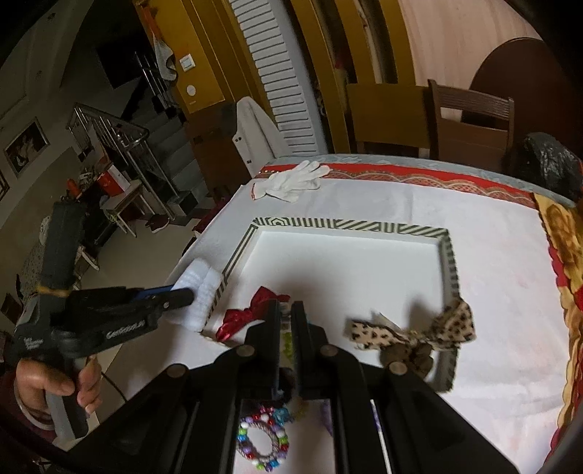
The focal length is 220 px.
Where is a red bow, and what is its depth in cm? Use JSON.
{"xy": [251, 315], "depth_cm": 29.1}
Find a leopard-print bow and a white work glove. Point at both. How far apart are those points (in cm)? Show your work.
Leopard-print bow: at (419, 334), depth ≈ 19.2 cm
White work glove: at (290, 181), depth ≈ 50.9 cm
Offset across the image ≈ 28.1 cm
Depth offset = 50.9 - 19.2 = 31.7 cm
Total distance = sqrt(offset across the image^2 + depth offset^2) = sqrt(28.1^2 + 31.7^2) = 42.4 cm
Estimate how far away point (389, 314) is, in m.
0.252
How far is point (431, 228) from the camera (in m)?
0.273
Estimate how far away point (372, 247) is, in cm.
32.7
